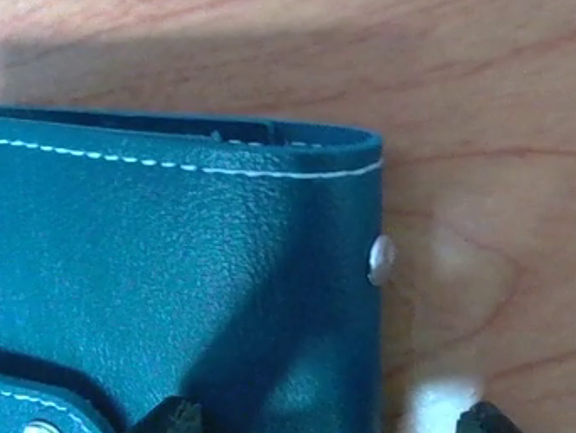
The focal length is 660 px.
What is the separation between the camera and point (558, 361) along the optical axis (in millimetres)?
86

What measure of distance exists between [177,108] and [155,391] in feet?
0.137

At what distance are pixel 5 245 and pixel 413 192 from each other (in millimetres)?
61

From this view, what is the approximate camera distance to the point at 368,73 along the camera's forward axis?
0.086 meters

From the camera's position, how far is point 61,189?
0.091m

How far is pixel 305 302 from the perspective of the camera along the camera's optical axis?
0.080m

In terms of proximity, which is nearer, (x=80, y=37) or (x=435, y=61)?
(x=435, y=61)

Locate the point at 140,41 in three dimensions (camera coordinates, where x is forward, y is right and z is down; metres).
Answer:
(0.100, -0.022, -0.026)

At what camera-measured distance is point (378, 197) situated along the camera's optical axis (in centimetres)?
8.0

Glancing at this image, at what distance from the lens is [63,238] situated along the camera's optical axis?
94mm

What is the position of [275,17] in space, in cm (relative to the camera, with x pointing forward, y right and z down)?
(8.9, -0.2, -2.7)

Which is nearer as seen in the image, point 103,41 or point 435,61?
point 435,61

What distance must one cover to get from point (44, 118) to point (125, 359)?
0.134ft

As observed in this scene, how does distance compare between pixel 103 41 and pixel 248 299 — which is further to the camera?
pixel 103 41

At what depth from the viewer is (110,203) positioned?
0.288ft

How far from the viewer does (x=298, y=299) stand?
8.0 cm

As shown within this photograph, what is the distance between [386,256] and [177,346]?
31mm

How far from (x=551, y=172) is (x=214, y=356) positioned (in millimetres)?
49

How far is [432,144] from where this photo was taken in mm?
85

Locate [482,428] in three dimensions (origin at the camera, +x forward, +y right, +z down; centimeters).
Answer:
(8.0, 2.4, 2.6)
